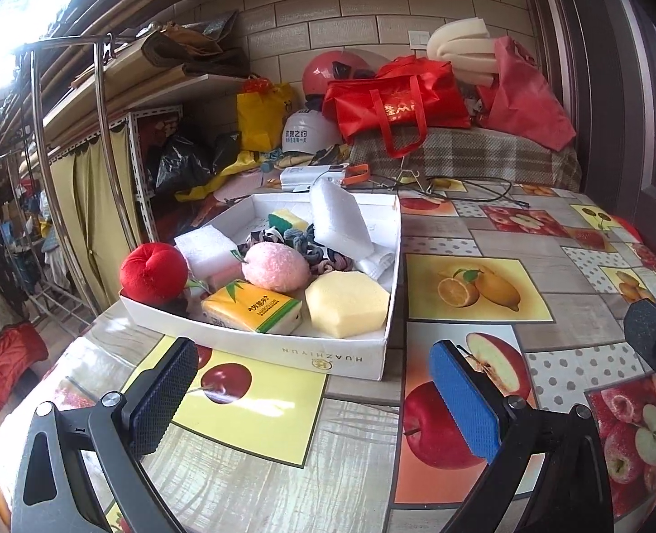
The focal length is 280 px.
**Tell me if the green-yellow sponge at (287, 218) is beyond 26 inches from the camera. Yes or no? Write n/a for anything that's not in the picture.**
No.

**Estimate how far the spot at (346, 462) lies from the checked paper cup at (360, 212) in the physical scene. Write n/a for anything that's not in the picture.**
n/a

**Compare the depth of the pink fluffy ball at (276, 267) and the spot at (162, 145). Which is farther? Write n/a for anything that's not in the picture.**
The spot at (162, 145).

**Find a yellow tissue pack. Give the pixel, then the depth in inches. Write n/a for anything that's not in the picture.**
(251, 307), 8.1 inches

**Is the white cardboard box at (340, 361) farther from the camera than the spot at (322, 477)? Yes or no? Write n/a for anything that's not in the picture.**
Yes.

